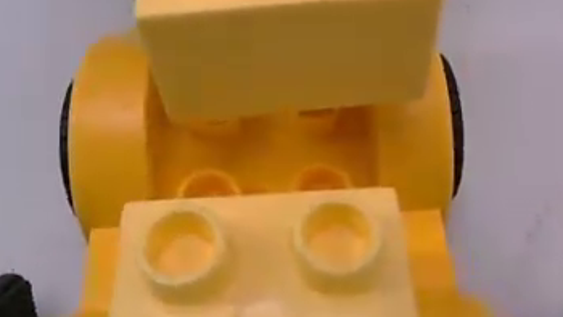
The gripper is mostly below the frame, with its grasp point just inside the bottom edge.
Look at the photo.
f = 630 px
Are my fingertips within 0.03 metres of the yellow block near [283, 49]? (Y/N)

N

